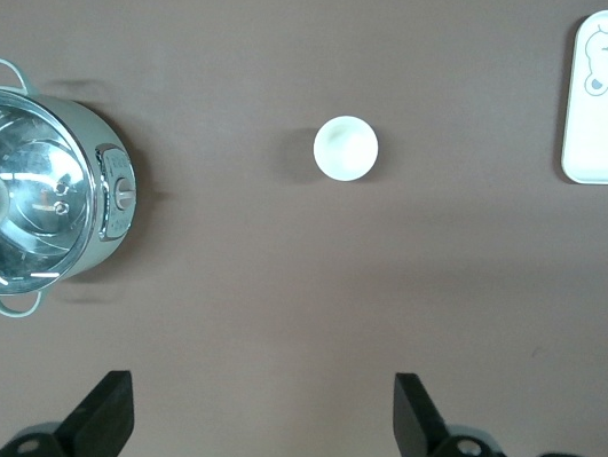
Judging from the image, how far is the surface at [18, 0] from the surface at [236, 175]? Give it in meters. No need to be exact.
0.38 meters
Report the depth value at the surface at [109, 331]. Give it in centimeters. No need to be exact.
67 centimeters
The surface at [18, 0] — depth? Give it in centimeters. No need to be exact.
60 centimeters
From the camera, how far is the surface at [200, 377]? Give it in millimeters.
682 millimeters
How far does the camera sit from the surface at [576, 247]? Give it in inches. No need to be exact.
25 inches
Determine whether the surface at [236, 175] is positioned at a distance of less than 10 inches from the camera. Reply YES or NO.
NO
